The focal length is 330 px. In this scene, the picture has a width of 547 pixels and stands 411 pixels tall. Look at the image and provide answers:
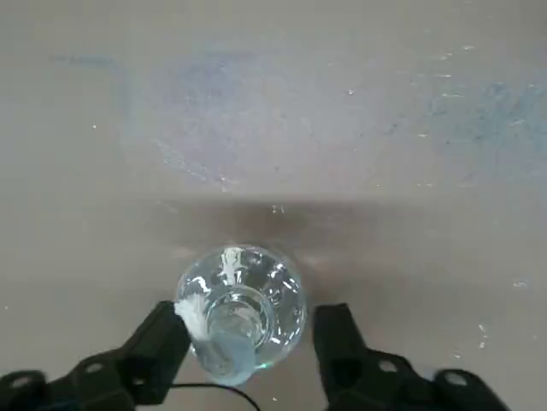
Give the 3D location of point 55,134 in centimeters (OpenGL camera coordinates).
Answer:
(-15.1, 5.1, -22.4)

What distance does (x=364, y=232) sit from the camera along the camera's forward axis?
231 mm

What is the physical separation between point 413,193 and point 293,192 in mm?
83

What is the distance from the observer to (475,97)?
22.1cm

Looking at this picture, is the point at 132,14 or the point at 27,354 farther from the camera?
the point at 27,354

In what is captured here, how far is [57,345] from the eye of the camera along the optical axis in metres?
0.242

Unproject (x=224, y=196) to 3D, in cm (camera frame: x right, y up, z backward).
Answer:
(-3.6, 0.9, -22.9)

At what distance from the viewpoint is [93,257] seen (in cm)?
23.4

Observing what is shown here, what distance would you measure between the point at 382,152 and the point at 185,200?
0.139 meters

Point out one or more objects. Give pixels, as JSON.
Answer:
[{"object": "whitish cap", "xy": [228, 346]}]

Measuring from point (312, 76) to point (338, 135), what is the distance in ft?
0.141

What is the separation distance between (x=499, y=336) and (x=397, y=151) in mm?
155

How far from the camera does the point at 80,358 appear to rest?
243 mm

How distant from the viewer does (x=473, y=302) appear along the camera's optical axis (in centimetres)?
23.7

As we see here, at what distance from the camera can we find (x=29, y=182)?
22.8 cm

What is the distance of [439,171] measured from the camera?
22.6 centimetres

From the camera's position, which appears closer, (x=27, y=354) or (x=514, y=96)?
(x=514, y=96)
